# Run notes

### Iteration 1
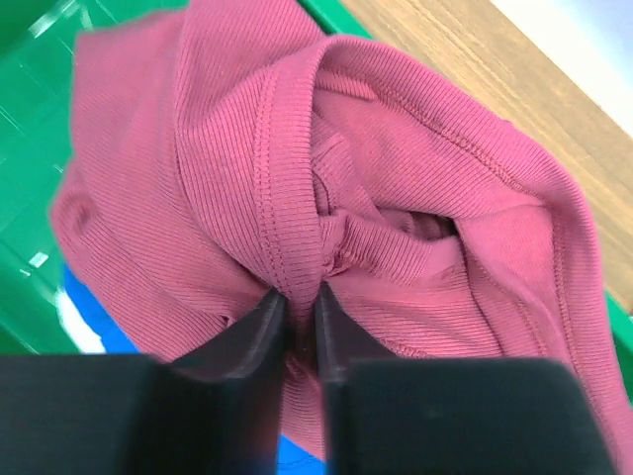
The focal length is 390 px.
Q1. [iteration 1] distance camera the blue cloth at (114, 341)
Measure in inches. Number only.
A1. 7.5


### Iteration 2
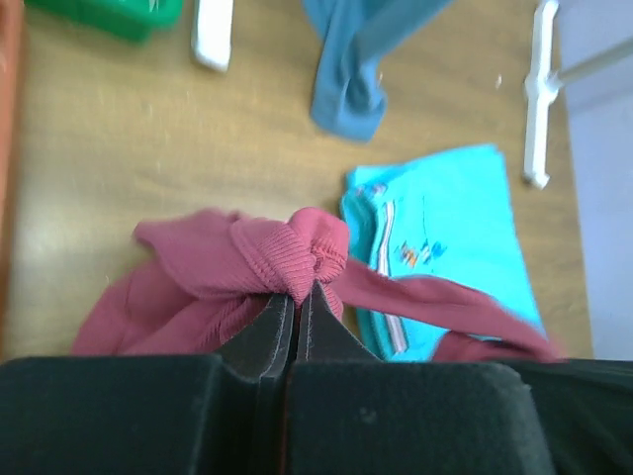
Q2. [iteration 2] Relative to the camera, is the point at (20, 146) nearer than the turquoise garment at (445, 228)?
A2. Yes

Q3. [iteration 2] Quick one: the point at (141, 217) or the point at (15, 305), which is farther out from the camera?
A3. point at (141, 217)

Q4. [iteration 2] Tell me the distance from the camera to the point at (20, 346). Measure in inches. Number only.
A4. 10.0

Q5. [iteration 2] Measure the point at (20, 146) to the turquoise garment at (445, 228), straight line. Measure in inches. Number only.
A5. 16.2

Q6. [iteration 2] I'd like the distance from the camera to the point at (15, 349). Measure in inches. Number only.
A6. 10.0

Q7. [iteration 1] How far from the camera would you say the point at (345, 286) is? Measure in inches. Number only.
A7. 5.8

